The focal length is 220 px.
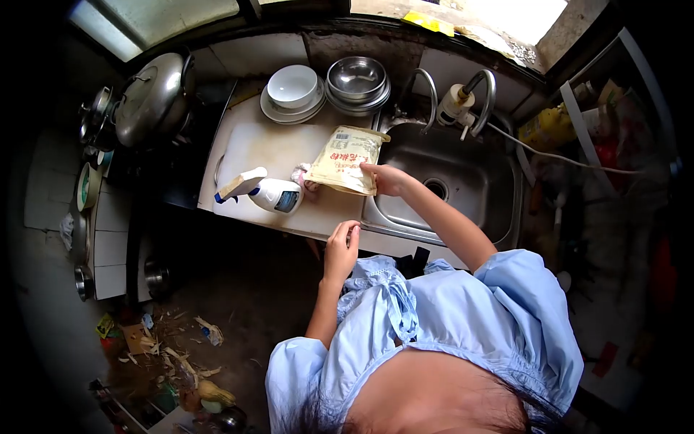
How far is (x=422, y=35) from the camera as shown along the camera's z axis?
0.378 m

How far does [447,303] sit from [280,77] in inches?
25.24

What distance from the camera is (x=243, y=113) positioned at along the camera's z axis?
626 millimetres

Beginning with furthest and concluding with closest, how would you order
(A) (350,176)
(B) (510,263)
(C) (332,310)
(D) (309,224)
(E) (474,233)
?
(D) (309,224), (A) (350,176), (C) (332,310), (E) (474,233), (B) (510,263)

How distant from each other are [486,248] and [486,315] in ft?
0.566

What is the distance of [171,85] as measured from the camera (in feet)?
1.081

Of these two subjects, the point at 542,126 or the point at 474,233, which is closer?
the point at 474,233

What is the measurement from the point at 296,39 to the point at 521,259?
26.52 inches

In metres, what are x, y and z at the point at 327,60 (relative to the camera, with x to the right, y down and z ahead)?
(-0.056, -0.453, 0.542)

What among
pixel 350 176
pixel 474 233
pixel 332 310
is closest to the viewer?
pixel 474 233

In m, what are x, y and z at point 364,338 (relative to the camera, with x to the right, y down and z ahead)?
(0.020, 0.139, 0.221)

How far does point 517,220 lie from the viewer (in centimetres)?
54.6

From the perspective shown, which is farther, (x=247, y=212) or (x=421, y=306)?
(x=247, y=212)

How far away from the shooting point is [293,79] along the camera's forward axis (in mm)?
540

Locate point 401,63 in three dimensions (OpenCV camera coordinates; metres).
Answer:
(0.152, -0.416, 0.495)

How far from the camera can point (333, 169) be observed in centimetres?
48.7

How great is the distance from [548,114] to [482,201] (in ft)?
1.393

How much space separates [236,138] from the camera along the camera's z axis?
609 mm

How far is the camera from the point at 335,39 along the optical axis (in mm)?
450

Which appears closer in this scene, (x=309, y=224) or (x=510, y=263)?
(x=510, y=263)

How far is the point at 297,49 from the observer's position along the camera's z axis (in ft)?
1.580

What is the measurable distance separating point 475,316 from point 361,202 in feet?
1.365

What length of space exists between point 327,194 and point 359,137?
0.552 feet
